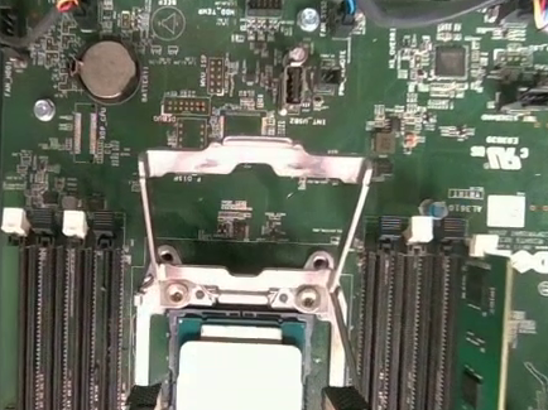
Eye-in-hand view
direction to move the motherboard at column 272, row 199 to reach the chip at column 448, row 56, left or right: right
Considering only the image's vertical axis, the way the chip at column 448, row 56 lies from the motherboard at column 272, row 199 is up.
